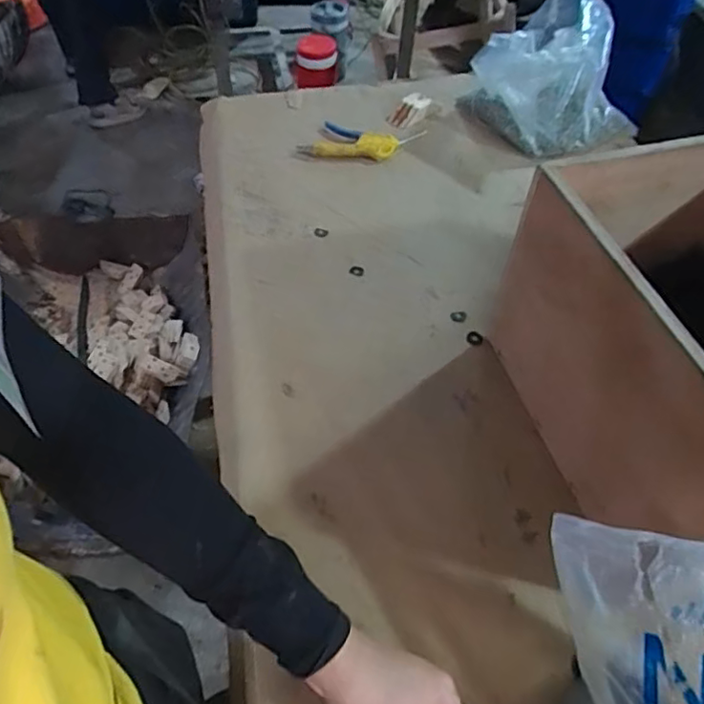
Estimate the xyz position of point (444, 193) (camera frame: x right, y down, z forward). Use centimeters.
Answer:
(13.4, -22.9, 87.3)

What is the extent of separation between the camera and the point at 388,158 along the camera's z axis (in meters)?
0.924

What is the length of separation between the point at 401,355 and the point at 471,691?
33.9 cm

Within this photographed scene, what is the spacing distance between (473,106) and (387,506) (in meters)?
0.684

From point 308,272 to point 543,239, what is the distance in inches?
12.25

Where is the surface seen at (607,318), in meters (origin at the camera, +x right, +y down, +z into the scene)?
(0.206, -0.027, 0.492)

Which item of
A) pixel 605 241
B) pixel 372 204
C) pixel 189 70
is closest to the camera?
pixel 605 241

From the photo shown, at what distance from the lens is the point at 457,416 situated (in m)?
0.660

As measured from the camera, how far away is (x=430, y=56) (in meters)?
2.069

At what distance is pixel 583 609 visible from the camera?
441mm

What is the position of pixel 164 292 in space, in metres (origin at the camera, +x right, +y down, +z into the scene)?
(-0.540, -0.171, 1.737)

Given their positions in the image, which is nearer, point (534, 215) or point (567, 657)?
point (567, 657)

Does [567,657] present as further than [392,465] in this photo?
No

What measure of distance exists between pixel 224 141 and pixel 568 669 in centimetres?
84.7

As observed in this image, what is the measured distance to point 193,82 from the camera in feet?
8.546

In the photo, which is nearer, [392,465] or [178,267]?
[392,465]

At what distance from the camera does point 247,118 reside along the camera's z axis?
997mm

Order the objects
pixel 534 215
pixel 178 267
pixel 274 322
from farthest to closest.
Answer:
pixel 178 267
pixel 274 322
pixel 534 215

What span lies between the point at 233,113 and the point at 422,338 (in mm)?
560

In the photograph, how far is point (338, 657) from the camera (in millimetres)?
378

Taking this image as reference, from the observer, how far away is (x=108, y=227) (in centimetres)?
175.6

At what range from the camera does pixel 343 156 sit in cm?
92.6

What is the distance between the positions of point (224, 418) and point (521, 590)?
1.093 ft
